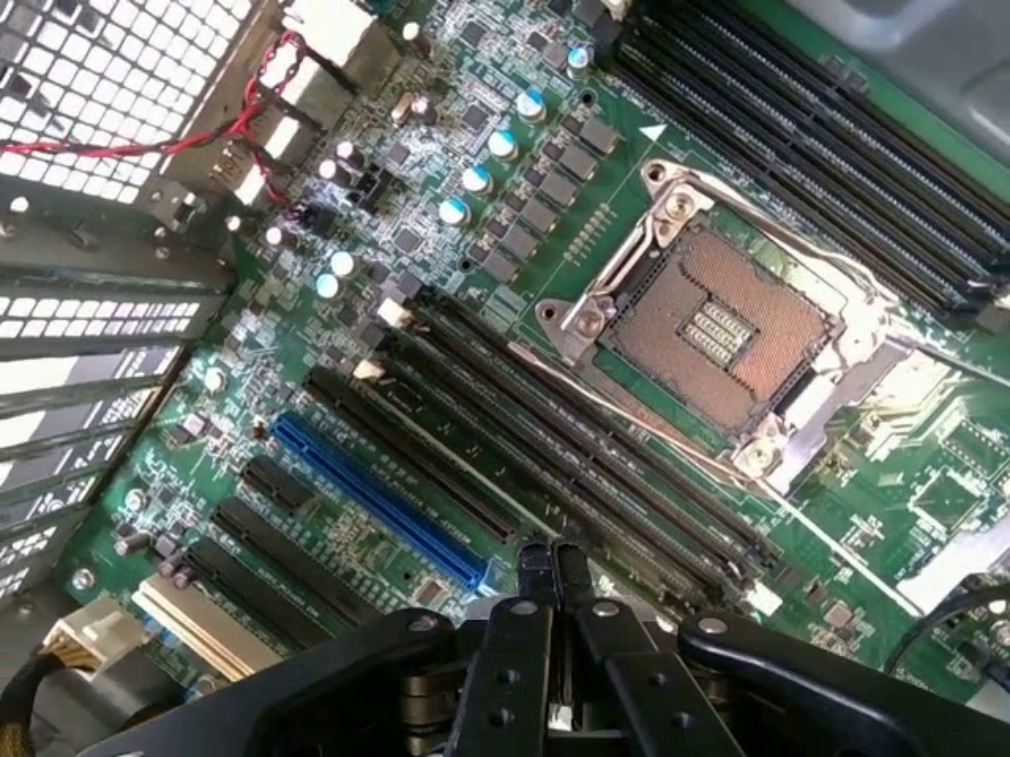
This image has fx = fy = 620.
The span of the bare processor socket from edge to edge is 0.06 meters.
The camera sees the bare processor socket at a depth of 0.20 meters.
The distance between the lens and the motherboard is 0.21 meters.
